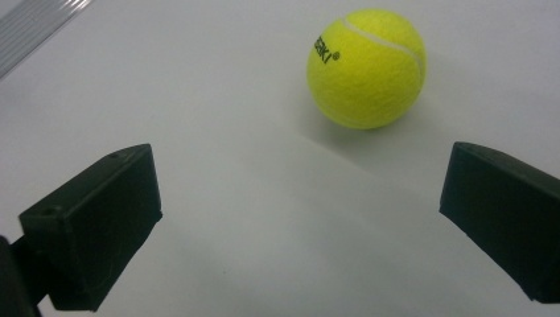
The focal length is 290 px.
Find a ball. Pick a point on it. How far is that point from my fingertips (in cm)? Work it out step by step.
Where the fingertips would meet: pixel (302, 175), depth ≈ 11.2 cm
Ball: pixel (366, 66), depth ≈ 13.7 cm
Forward = object depth − fingertip depth = 13.7 − 11.2 = 2.5 cm
Right of the fingertips ≈ 3.3 cm
Down from the fingertips ≈ -5.0 cm
Distance = √(forward² + right² + down²) = √(2.5² + 3.3² + (-5.0)²) = 6.5 cm
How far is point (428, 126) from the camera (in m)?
0.181
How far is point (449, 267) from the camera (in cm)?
14.6
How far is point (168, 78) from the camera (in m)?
0.246
